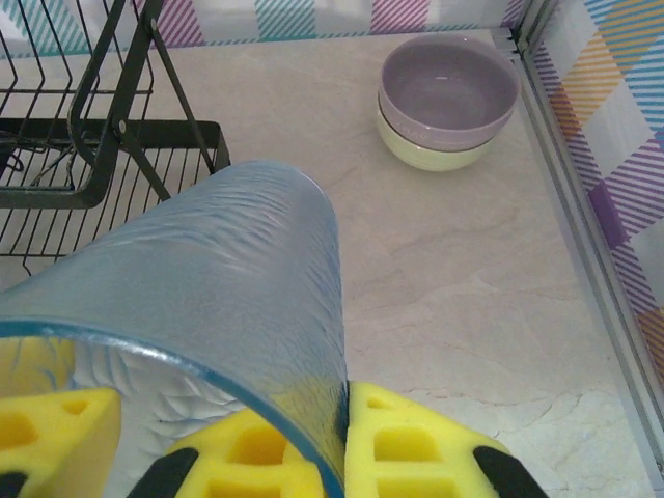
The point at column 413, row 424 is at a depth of 70 mm.
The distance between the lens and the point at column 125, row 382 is 112 mm.
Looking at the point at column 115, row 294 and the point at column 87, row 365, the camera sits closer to the point at column 115, row 294.
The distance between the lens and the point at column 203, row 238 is 86 mm.
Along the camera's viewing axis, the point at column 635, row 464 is 385 mm out.
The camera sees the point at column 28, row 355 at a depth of 94 mm.
